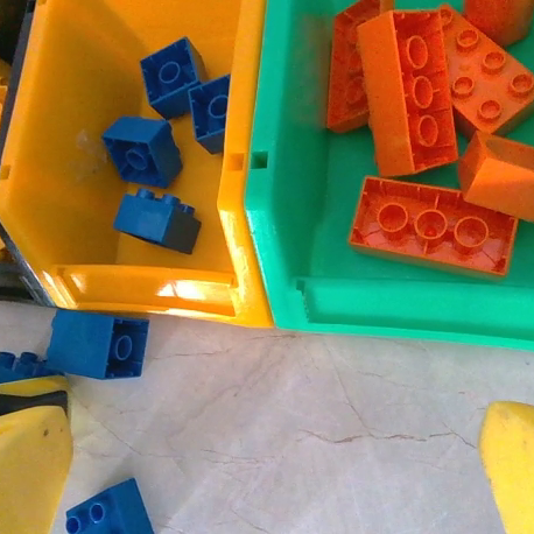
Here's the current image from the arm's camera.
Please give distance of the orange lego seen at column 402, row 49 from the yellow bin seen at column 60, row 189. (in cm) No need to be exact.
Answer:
17
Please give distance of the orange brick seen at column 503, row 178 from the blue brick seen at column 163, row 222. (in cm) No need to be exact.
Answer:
15
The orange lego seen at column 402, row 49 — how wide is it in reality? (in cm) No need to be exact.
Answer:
3
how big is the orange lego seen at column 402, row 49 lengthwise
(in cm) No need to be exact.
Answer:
7
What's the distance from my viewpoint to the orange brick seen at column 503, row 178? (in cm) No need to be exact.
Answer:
17
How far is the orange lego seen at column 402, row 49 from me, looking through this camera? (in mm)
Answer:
193
